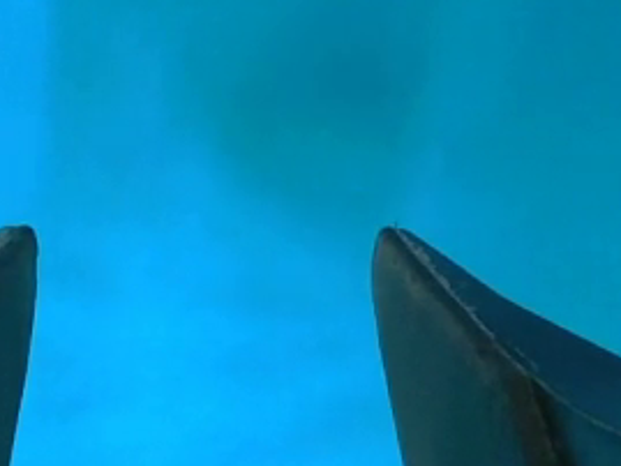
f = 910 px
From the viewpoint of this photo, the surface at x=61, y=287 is 19.1 centimeters away.
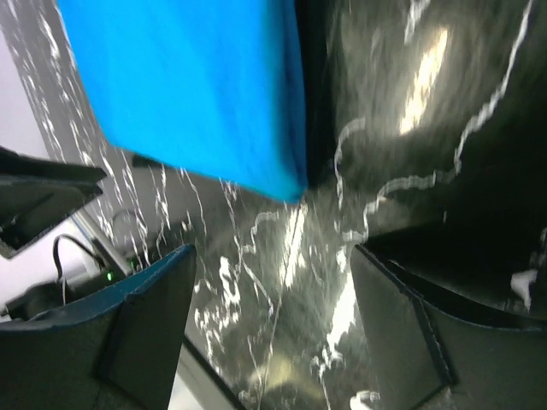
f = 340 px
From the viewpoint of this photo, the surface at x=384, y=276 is 10.6 centimeters away.
